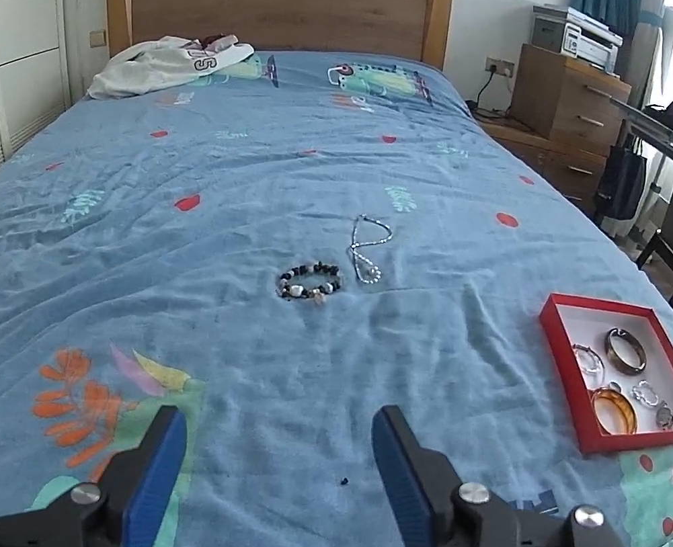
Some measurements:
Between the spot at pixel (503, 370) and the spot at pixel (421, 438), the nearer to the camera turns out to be the spot at pixel (421, 438).
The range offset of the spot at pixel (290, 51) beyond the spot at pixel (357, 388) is 1098 millimeters.
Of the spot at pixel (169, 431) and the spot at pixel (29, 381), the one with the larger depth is the spot at pixel (29, 381).
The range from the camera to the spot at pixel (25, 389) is 300 millimeters.
